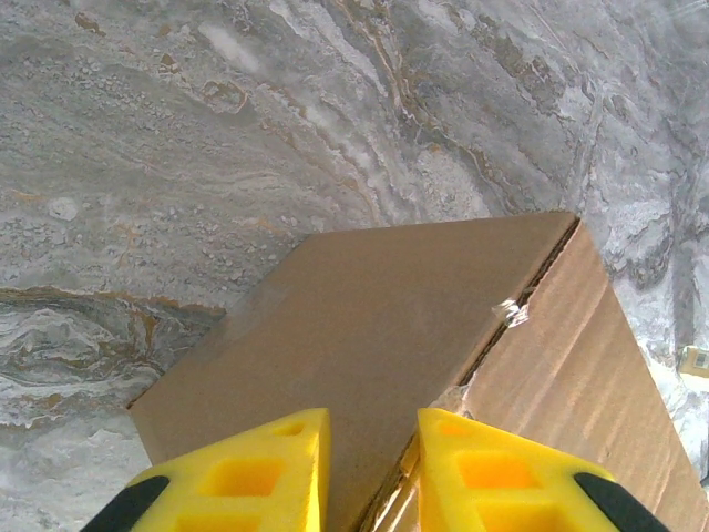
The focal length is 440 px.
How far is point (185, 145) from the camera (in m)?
0.22
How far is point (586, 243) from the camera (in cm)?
12.2
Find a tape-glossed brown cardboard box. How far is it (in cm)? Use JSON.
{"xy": [374, 320], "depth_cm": 13.4}
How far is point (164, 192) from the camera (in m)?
0.21
